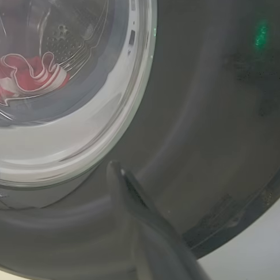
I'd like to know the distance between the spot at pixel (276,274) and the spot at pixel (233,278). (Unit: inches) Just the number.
4.8
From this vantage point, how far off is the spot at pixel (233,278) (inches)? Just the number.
28.0
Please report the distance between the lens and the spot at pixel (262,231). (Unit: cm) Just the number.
87.9
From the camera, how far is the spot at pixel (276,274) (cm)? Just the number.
77.0
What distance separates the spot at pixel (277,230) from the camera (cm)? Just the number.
90.4
